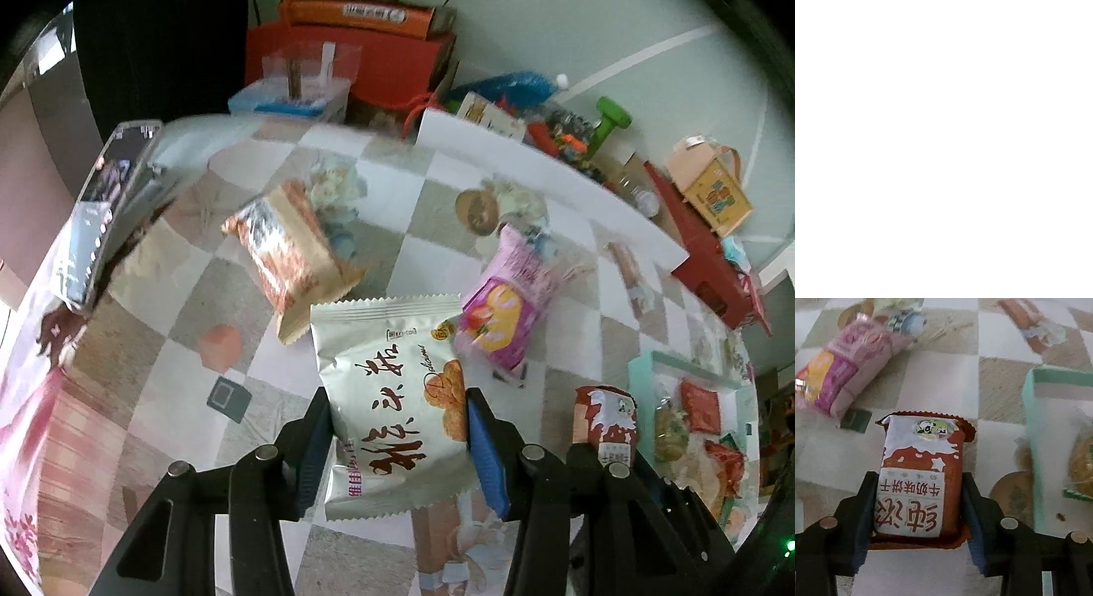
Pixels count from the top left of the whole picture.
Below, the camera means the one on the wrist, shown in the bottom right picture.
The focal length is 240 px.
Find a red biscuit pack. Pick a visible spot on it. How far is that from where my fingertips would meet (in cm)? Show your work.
Where the fingertips would meet: at (917, 481), depth ~ 12.9 cm
Red biscuit pack: at (921, 479), depth ~ 10.1 cm
Ahead = object depth - fingertip depth = 10.1 - 12.9 = -2.8 cm
Right of the fingertips ~ 0.1 cm
Down from the fingertips ~ -0.9 cm
Total distance = sqrt(ahead**2 + right**2 + down**2) = sqrt((-2.8)**2 + 0.1**2 + (-0.9)**2) = 2.9 cm
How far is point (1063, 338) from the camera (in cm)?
20.7
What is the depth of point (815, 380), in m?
0.157
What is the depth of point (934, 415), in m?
0.120
